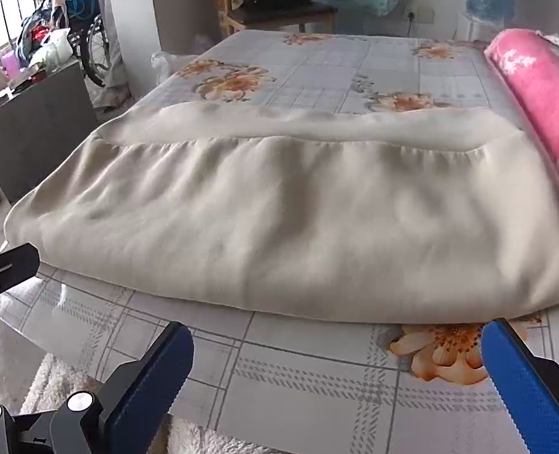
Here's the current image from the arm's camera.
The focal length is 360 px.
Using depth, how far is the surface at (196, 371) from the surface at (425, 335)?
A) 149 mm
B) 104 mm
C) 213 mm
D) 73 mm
A
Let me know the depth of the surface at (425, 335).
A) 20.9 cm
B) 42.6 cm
A
